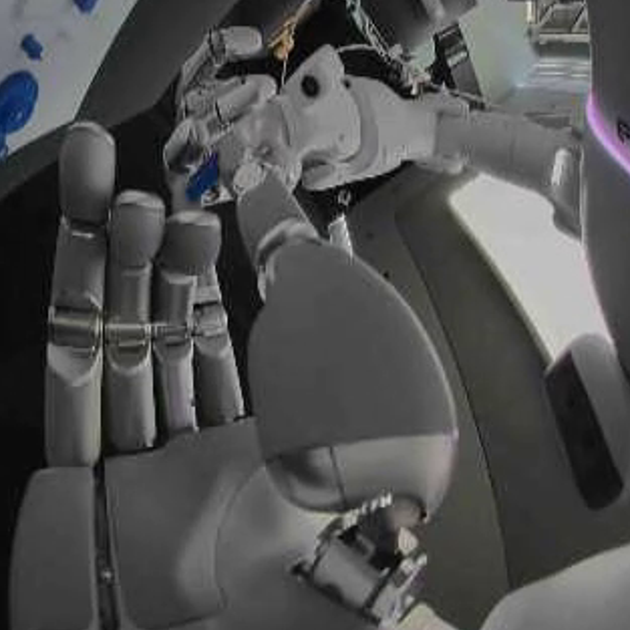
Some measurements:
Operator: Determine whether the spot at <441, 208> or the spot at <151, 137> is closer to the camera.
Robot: The spot at <151, 137>.
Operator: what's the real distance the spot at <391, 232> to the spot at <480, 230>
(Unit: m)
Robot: 0.8 m.
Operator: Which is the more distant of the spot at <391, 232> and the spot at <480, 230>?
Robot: The spot at <391, 232>.
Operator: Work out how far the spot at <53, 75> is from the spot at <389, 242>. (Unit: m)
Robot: 2.6 m.
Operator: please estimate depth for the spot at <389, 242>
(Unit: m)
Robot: 2.5 m.
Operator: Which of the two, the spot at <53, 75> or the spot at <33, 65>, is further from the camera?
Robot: The spot at <53, 75>.
